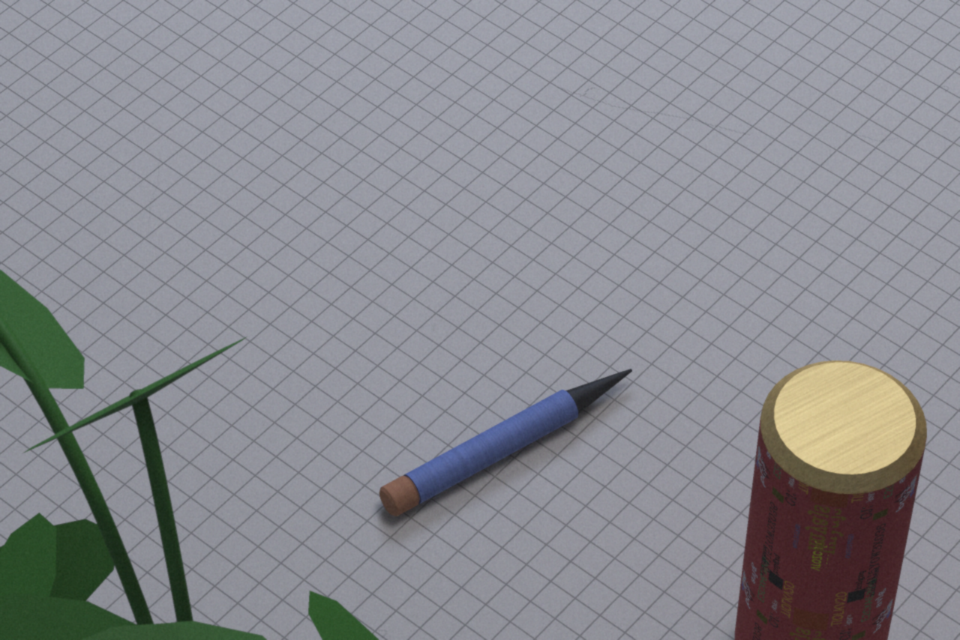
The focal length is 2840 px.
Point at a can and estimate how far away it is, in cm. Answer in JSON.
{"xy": [830, 504], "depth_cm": 89.6}
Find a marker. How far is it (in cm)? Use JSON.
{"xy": [492, 445], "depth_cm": 105.0}
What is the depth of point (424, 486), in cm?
103.9
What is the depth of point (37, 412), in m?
1.075
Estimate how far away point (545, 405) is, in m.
1.061
